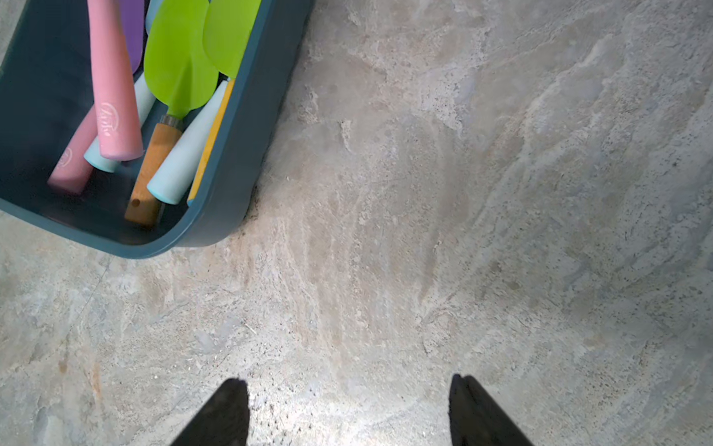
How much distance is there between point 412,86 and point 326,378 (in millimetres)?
196

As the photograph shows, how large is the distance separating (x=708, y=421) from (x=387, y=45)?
10.65 inches

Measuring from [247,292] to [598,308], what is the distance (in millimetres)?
221

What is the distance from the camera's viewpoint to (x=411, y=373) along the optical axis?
213mm

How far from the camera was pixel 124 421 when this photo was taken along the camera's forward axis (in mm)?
258

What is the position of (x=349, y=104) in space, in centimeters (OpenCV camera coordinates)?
(-0.6, -8.3, 24.8)

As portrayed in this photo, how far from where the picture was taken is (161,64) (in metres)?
0.272

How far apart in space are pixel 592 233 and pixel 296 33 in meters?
0.233

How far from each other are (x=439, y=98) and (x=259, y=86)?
0.400 ft

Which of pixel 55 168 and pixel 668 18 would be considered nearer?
pixel 668 18

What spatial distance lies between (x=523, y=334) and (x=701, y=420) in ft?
0.275

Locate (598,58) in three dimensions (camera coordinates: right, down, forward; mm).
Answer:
(150, -96, 212)

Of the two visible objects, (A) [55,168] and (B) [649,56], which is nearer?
(B) [649,56]

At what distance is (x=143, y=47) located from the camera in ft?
0.976

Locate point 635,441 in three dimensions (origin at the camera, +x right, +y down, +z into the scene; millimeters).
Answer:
(142, 103, 184)

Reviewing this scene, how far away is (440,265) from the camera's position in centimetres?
21.7

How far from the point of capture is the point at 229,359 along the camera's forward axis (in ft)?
0.800

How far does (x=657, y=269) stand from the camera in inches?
7.54

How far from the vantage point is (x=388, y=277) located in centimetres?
22.4

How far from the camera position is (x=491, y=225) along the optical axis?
0.213m

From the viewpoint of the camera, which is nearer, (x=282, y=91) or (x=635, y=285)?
(x=635, y=285)
